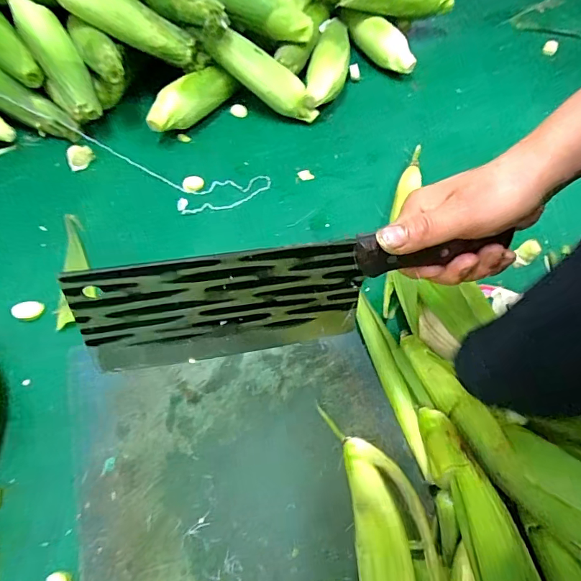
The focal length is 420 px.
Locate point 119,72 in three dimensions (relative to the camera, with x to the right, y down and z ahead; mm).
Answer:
(-237, -301, 592)

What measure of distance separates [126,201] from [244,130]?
8.53 inches

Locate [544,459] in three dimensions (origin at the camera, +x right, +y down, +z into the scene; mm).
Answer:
(199, 132, 322)

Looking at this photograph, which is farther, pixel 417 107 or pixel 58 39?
pixel 417 107

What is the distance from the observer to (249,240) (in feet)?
1.84

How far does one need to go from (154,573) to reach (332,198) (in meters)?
0.47

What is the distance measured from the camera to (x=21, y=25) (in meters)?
0.65

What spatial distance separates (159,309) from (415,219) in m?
0.17

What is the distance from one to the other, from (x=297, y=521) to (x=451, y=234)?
0.29 metres

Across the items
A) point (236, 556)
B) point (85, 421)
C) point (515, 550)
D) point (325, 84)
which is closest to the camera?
point (515, 550)

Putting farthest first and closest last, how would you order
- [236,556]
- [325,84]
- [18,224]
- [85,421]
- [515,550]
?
1. [325,84]
2. [18,224]
3. [85,421]
4. [236,556]
5. [515,550]

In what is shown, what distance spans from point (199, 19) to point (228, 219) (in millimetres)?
284

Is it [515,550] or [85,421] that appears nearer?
[515,550]

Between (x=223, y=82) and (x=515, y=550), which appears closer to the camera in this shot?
(x=515, y=550)

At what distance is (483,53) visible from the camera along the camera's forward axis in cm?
75.7

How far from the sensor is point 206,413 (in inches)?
16.73

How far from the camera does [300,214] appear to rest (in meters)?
0.58

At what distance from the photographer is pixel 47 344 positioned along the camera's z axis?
19.24 inches

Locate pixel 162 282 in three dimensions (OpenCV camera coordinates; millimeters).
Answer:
(-79, -4, 259)

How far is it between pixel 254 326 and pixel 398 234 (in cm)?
11.9

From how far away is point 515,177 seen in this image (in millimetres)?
262

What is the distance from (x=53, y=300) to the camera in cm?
51.1

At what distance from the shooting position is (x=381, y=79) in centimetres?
73.6
